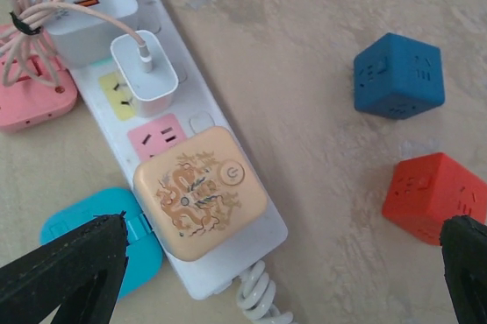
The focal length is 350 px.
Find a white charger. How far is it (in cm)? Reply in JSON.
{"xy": [151, 90], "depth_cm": 19.2}
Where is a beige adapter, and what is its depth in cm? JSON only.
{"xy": [199, 191], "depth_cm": 16.9}
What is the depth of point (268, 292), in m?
0.235
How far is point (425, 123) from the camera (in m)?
0.369
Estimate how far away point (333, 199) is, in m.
0.303
